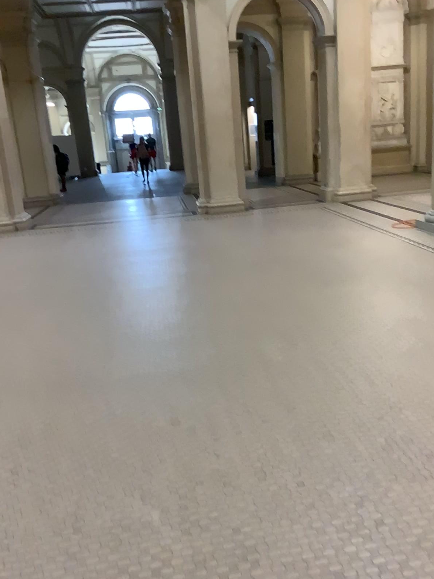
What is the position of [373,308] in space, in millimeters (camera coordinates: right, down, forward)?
(1289, 157, 4773)

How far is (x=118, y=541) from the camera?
2261 millimetres

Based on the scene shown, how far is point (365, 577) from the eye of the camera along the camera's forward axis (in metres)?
1.97

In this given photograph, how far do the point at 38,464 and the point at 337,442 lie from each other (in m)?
1.45

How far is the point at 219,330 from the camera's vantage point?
451 centimetres

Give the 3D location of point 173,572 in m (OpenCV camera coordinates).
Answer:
(-0.16, 1.00, 2.08)

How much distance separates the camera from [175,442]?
9.64 feet

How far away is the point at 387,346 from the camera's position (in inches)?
156

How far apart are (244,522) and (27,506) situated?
951 mm

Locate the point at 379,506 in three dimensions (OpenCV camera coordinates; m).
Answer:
(0.65, 0.87, 2.34)

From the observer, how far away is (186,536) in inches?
89.0

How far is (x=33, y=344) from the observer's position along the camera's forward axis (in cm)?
456

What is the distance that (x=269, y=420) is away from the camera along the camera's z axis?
3.09 meters

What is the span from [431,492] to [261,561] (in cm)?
80

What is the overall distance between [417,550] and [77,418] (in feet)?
6.37

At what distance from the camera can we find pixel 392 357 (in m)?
3.78

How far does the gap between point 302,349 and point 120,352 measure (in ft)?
4.27

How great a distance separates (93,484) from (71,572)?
0.54 m
